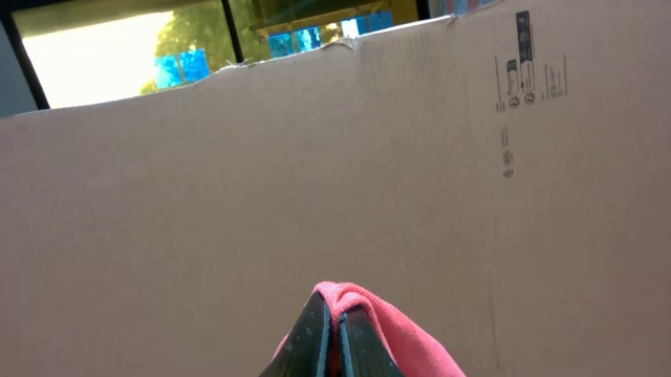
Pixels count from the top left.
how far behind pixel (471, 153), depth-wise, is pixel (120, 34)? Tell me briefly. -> The additional distance from the camera to pixel (120, 34), beyond pixel (471, 153), is 2019mm.
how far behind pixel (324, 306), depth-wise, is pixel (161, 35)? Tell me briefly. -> The additional distance from the camera to pixel (161, 35), beyond pixel (324, 306), is 2451mm.
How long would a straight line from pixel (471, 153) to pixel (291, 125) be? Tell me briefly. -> The actual distance between pixel (471, 153) and pixel (291, 125) is close to 251mm.
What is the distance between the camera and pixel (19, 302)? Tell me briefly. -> In this image, the depth of pixel (19, 302) is roughly 465mm.
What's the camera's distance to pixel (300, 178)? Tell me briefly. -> Pixel (300, 178) sits 458mm from the camera.
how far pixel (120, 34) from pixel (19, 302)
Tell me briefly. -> A straight line from pixel (120, 34) to pixel (19, 302) would be 2682mm long.
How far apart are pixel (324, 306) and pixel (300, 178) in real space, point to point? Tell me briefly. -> As the crow flies, pixel (324, 306) to pixel (300, 178) is 381mm.
